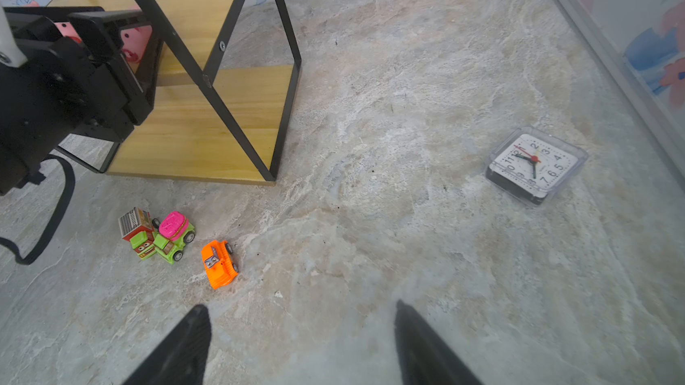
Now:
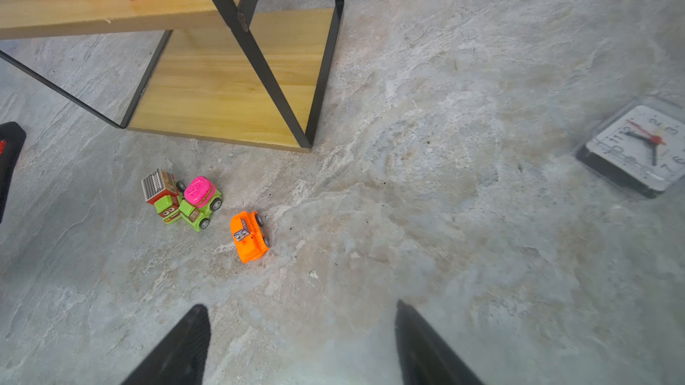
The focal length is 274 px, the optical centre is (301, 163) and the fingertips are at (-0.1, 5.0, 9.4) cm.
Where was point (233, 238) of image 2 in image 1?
[204, 266]
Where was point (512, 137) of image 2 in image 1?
[437, 164]
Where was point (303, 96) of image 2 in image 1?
[268, 137]
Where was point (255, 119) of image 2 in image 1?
[226, 159]
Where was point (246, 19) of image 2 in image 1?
[210, 79]
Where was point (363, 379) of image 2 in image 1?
out of view
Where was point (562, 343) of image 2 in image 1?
[485, 332]
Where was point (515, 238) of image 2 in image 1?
[444, 246]
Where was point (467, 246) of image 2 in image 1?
[407, 256]
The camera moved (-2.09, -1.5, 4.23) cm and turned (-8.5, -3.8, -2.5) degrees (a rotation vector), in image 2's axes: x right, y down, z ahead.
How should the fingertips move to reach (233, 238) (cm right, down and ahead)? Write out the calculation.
Same point in image 1: (204, 266)
Lens distortion: small, but non-square pixels can throw off triangulation
Estimated depth ≈ 29.5 cm
Right of the camera ≈ -7.3 cm
Down from the camera ≈ 7.6 cm
From the fingertips = (right, down, depth) - fingertips = (-7.3, 7.6, 29.5) - (-0.1, 5.0, 9.4) = (-7.2, 2.6, 20.1) cm
If I closed now, would that point be between the fingertips? no
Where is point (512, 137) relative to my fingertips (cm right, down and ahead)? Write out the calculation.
Same point in image 1: (437, 164)
Lens distortion: small
Corrected for the turn = (437, 164) rotated by (8.5, 3.8, 2.5) degrees = (463, 129)
Shift in x = 463 - 512 = -49 px
Pixels from centre = 463 - 301 = 162 px
Depth = (focal length · move right - pixels from centre · move ahead) / shift = (274 · (-2.09) - 162 · 4.23) / (-49) = (-572.66 - 685.26) / (-49) = -1257.92 / (-49) = 25.7 cm
Right of the camera ≈ 19.8 cm
Down from the camera ≈ -2.2 cm
From the fingertips = (right, down, depth) - fingertips = (19.8, -2.2, 25.7) - (-0.1, 5.0, 9.4) = (19.9, -7.2, 16.3) cm
If I closed now, would that point be between the fingertips? no
